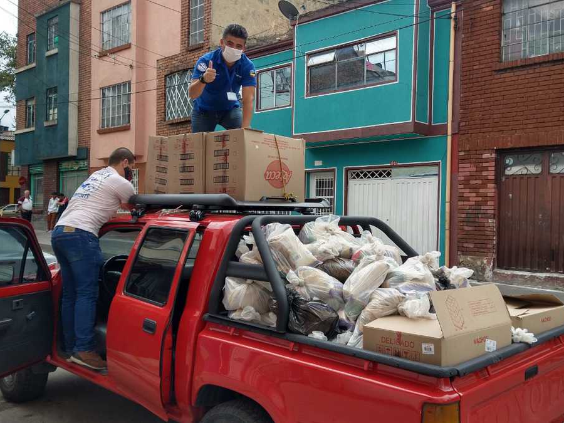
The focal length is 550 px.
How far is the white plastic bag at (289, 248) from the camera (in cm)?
289.5
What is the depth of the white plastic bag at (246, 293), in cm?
286.1
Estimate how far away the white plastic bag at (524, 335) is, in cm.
256.6
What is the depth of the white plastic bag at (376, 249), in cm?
327.7
